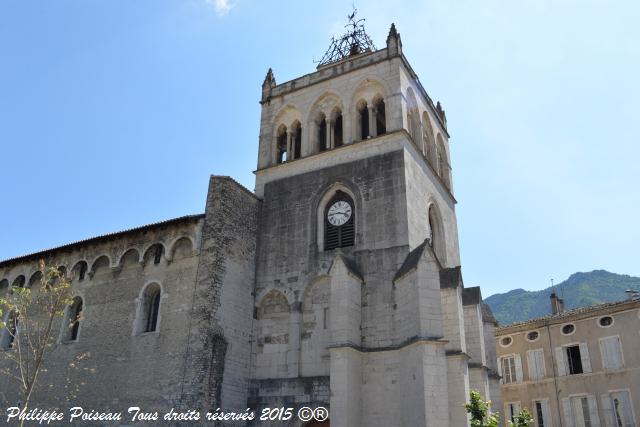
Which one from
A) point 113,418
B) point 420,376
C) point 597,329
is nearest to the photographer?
point 420,376

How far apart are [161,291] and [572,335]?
1909 cm

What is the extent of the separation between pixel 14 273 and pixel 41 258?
2.14m

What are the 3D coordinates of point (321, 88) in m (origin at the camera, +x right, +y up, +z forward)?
(0.06, 5.10, 22.34)

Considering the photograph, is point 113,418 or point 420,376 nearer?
point 420,376

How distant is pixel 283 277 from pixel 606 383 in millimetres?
15674

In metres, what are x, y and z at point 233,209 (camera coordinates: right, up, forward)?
(-2.99, 0.14, 18.92)

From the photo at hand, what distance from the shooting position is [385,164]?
1880cm

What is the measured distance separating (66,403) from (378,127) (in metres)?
15.2

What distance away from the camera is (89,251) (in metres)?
20.5

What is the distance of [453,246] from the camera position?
2206 centimetres

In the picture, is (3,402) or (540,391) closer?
(3,402)

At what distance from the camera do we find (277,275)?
744 inches

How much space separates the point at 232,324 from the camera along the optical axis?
17438mm

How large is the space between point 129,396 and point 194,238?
5.27m

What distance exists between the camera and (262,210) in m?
20.6

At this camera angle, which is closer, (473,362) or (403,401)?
(403,401)

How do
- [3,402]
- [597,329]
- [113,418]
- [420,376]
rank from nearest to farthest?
[420,376]
[113,418]
[3,402]
[597,329]

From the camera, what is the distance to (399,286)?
53.8 ft

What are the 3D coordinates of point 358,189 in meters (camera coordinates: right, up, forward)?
(1.33, 0.83, 18.88)

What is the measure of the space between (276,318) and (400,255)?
4.72m

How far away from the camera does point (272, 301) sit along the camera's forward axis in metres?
18.7

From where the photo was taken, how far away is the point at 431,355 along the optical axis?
14.5 m
